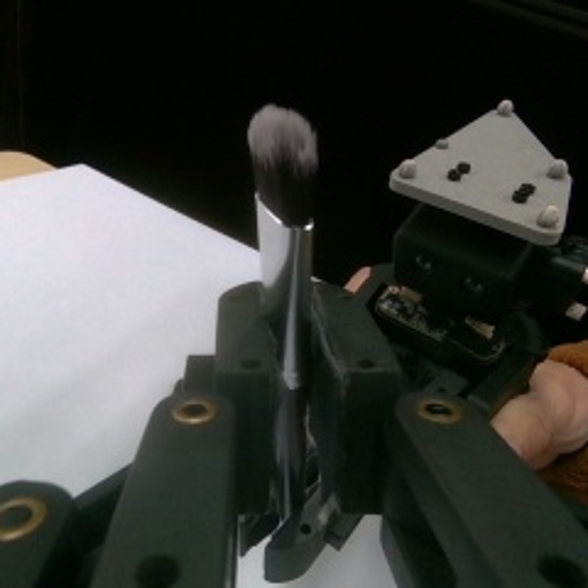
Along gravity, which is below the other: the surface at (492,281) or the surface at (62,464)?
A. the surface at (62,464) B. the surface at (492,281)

A. the surface at (62,464)

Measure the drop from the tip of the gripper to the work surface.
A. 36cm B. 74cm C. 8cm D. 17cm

D. 17cm

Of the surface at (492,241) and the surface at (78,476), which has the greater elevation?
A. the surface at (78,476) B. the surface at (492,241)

B. the surface at (492,241)

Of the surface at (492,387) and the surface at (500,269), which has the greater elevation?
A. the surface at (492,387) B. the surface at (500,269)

B. the surface at (500,269)

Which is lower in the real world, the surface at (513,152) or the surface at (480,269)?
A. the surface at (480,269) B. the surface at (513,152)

A. the surface at (480,269)

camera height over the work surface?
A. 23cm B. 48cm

A. 23cm

